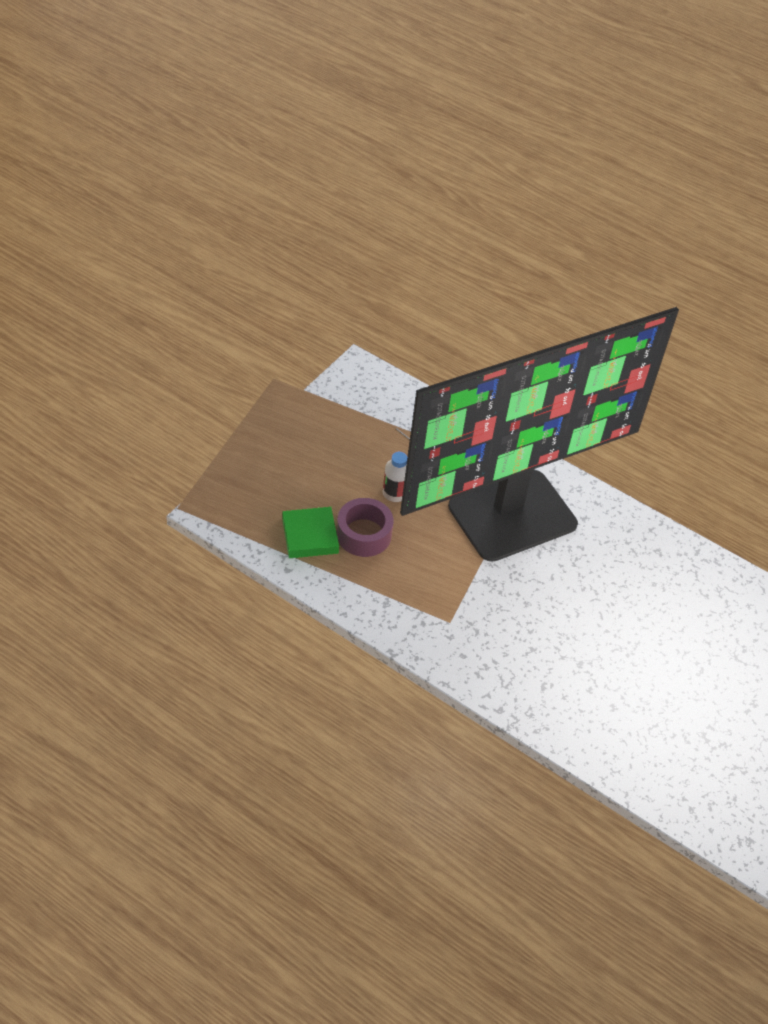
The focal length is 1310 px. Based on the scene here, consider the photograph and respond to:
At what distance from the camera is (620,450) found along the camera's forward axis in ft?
13.021

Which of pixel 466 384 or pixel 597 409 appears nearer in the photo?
pixel 466 384

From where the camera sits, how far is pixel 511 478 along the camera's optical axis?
2.482 metres

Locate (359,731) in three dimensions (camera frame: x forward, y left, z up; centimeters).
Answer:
(330.0, 6.2, -55.4)

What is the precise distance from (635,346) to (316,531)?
0.684m

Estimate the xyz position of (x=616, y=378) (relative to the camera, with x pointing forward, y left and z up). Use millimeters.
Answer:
(2376, -423, 243)

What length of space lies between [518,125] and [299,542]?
9.925 ft

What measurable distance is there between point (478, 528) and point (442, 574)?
12.9 centimetres

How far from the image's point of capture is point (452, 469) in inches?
92.32

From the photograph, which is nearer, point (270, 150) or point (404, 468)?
point (404, 468)

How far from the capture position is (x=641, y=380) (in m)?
2.421

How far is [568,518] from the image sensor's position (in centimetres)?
257.0

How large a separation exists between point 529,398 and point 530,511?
1.136 feet

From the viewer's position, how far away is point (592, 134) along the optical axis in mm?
4984

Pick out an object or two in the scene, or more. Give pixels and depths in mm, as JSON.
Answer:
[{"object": "monitor", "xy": [528, 431], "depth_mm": 2370}]

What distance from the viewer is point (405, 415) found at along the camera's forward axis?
2726 mm

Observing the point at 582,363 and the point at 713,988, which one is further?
the point at 713,988

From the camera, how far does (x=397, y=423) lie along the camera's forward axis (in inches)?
106.70
